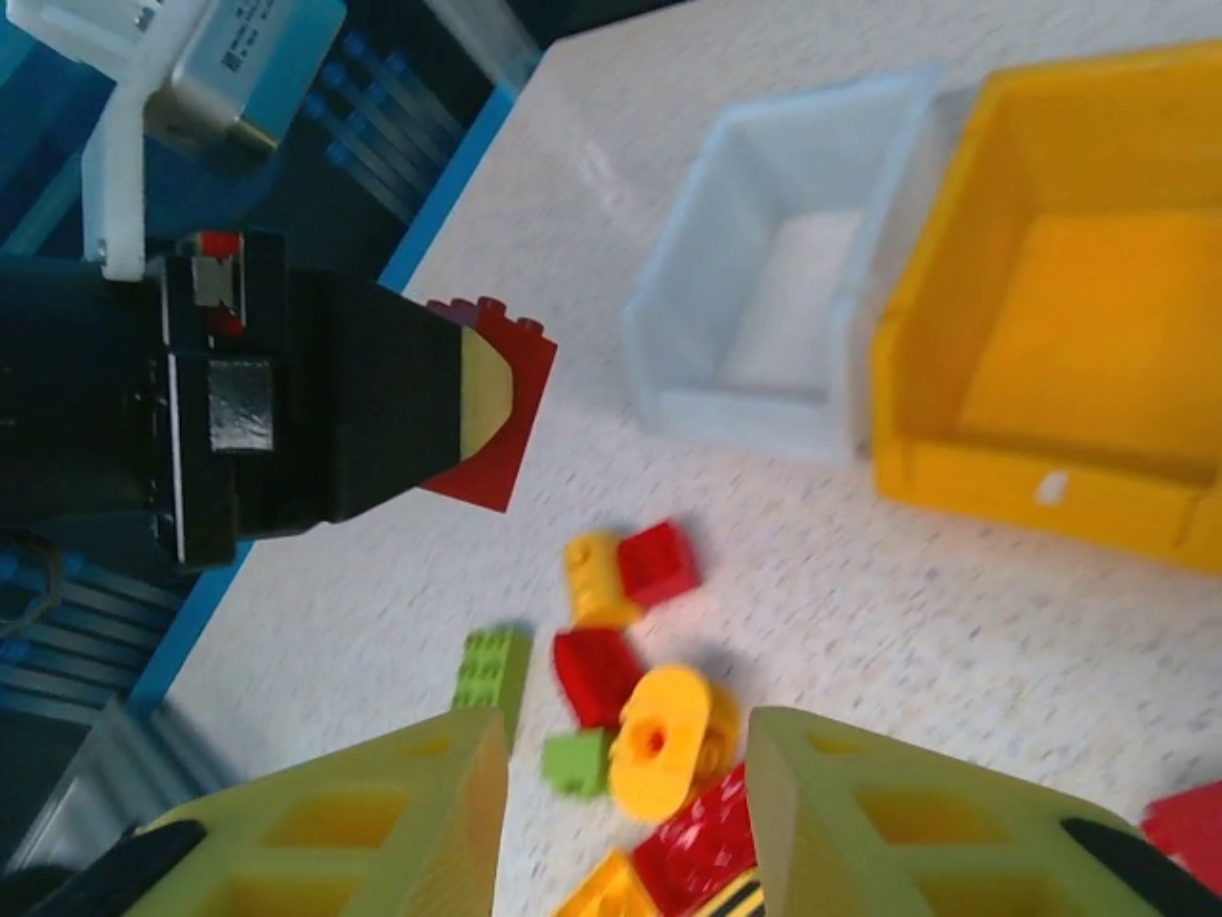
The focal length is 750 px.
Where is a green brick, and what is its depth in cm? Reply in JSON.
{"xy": [575, 759], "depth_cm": 32.3}
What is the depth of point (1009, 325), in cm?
33.5
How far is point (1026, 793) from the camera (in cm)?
6.7
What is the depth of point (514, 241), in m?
0.617
